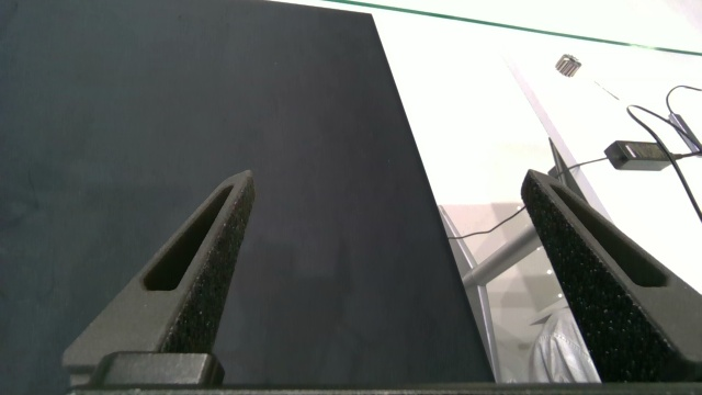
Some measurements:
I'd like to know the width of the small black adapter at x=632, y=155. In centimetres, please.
5.4 cm.
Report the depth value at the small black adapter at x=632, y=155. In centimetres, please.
65.0 cm.
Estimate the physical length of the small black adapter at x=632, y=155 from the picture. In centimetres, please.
11.4 cm.
